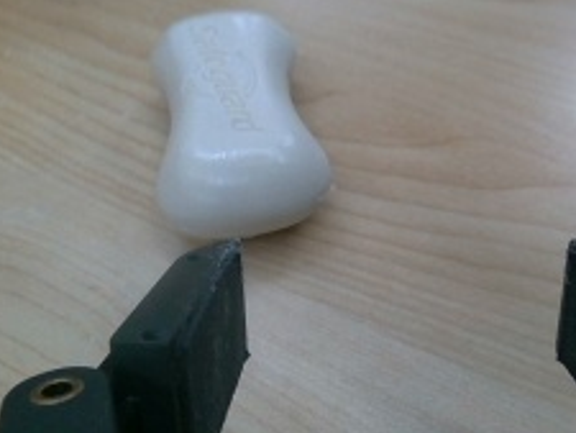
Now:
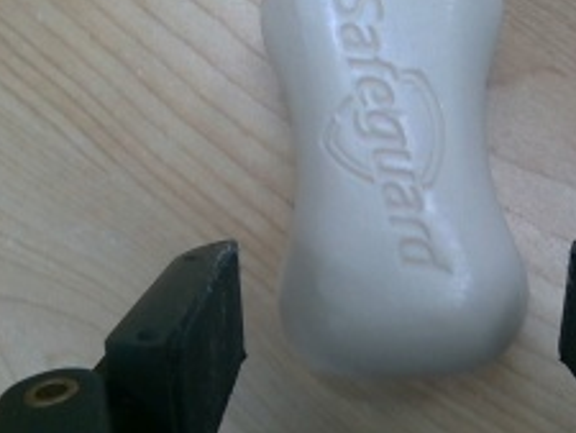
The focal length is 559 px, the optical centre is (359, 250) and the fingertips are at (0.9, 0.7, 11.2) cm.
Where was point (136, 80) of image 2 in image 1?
[66, 127]
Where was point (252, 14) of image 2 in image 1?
[149, 89]
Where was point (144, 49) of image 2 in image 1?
[74, 112]
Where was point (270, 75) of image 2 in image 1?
[159, 114]
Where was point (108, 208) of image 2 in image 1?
[36, 195]
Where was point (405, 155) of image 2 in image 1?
[233, 85]
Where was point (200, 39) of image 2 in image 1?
[113, 103]
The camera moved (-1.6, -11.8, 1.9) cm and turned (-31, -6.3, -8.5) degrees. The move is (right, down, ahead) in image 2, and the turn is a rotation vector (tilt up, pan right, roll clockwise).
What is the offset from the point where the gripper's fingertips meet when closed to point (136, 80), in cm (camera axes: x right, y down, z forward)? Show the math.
Match in image 1: (66, 127)
Lens distortion: small
Without the rotation = (66, 127) rotated by (31, 6.3, 8.5) degrees = (107, -315)
Shift in y = -315 − 80 = -395 px
Pixels from centre = -315 − 250 = -565 px
Depth = (focal length × move down − pixels from centre × move ahead) ÷ shift = (559 × (-11.8) − (-565) × 1.9) ÷ (-395) = (-6596.2 − (-1073.5)) ÷ (-395) = -5522.7 ÷ (-395) = 14.0 cm
Right of the camera = (x − centre x) × depth ÷ focal length = (136 − 359) × 14.0 ÷ 559 = -5.6 cm
Down from the camera = (y − centre y) × depth ÷ focal length = (80 − 250) × 14.0 ÷ 559 = -4.3 cm
Offset = (right, down, depth) − fingertips = (-5.6, -4.3, 14.0) − (0.9, 0.7, 11.2) = (-6.5, -5.0, 2.8) cm
Between the fingers? no
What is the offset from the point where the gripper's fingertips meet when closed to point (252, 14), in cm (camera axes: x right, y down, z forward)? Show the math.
Match in image 1: (149, 89)
Lens distortion: small
Without the rotation = (149, 89) rotated by (31, 6.3, 8.5) degrees = (210, -375)
Shift in y = -375 − 14 = -389 px
Pixels from centre = -375 − 250 = -625 px
Depth = (focal length × move down − pixels from centre × move ahead) ÷ shift = (559 × (-11.8) − (-625) × 1.9) ÷ (-389) = (-6596.2 − (-1187.5)) ÷ (-389) = -5408.7 ÷ (-389) = 13.9 cm
Right of the camera = (x − centre x) × depth ÷ focal length = (252 − 359) × 13.9 ÷ 559 = -2.7 cm
Down from the camera = (y − centre y) × depth ÷ focal length = (14 − 250) × 13.9 ÷ 559 = -5.9 cm
Offset = (right, down, depth) − fingertips = (-2.7, -5.9, 13.9) − (0.9, 0.7, 11.2) = (-3.6, -6.6, 2.7) cm
Between the fingers? no
